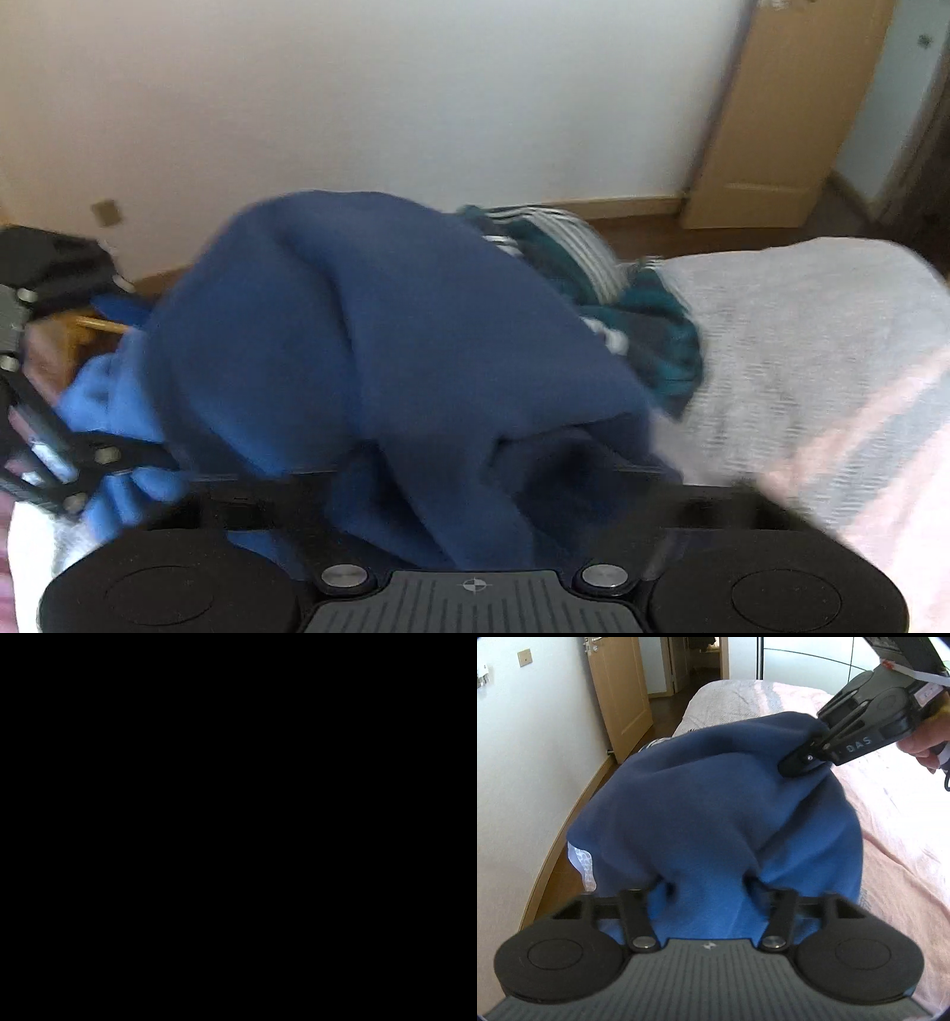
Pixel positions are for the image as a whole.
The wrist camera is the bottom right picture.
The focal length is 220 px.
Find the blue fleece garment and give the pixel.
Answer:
(702, 802)

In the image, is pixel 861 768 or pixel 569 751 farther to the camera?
pixel 569 751

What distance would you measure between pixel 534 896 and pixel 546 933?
1110 millimetres

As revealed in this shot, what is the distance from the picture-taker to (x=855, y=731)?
0.11m

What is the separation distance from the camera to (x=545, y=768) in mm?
849

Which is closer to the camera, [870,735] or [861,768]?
[870,735]

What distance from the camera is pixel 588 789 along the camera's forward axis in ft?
3.96

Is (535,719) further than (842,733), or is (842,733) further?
(535,719)

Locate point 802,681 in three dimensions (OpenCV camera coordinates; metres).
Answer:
(0.793, -1.235, 1.460)

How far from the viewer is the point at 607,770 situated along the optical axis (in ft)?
4.49

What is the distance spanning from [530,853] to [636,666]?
1534 mm

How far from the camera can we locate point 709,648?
8.705 feet

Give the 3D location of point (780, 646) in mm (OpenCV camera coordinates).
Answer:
(576, -1465, 1281)

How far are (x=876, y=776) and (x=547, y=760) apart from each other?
1349 mm

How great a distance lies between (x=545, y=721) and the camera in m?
0.78

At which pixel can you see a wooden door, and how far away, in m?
(619, 693), 1.228 m

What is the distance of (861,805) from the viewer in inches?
14.20

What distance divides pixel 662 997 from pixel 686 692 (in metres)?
3.02

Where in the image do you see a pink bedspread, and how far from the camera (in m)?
(891,844), 0.312 m

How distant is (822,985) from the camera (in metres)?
0.04
